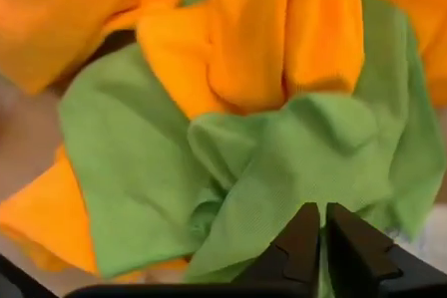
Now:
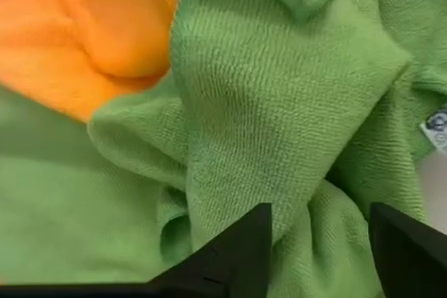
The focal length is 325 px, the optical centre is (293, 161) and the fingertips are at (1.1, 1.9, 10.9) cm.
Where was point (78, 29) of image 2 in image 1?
[210, 53]
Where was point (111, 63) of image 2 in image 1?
[220, 86]
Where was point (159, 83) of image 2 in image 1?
[244, 116]
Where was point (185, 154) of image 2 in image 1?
[238, 173]
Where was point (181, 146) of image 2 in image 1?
[238, 167]
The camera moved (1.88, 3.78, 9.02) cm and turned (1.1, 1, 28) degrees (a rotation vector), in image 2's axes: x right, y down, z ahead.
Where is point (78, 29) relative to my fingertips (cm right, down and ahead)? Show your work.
In image 1: (210, 53)
Lens distortion: small
Without the rotation = (210, 53) rotated by (-1.1, -1, -28) degrees = (165, 112)
Disparity in x = 165 - 78 = 87 px
Pixels from centre = 165 - 293 = -128 px
Depth = (focal length · move right - pixels from centre · move ahead) / disparity = (325 · 1.88 - (-128) · 9.02) / 87 = (611 - (-1154.56)) / 87 = 1765.56 / 87 = 20.3 cm
Right of the camera ≈ -13.6 cm
Down from the camera ≈ -8.3 cm
From the fingertips = (right, down, depth) - fingertips = (-13.6, -8.3, 20.3) - (1.1, 1.9, 10.9) = (-14.7, -10.2, 9.4) cm
Between the fingers? no
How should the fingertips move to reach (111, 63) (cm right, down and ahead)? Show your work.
In image 1: (220, 86)
Lens distortion: small
Without the rotation = (220, 86) rotated by (-1.1, -1, -28) degrees = (189, 136)
Disparity in x = 189 - 111 = 78 px
Pixels from centre = 189 - 293 = -104 px
Depth = (focal length · move right - pixels from centre · move ahead) / disparity = (325 · 1.88 - (-104) · 9.02) / 78 = (611 - (-938.08)) / 78 = 1549.08 / 78 = 19.9 cm
Right of the camera ≈ -11.3 cm
Down from the camera ≈ -6.1 cm
From the fingertips = (right, down, depth) - fingertips = (-11.3, -6.1, 19.9) - (1.1, 1.9, 10.9) = (-12.4, -8.0, 9.0) cm
Between the fingers? no
